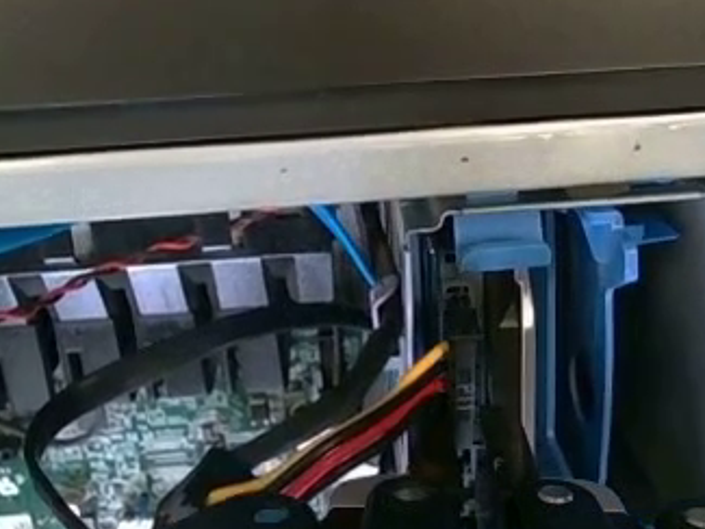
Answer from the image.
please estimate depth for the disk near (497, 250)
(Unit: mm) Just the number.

150

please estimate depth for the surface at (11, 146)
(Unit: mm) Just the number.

130

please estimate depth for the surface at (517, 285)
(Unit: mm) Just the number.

165

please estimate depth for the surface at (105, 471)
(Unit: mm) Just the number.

333

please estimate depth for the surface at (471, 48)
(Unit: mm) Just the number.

125

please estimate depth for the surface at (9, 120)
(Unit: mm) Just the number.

128

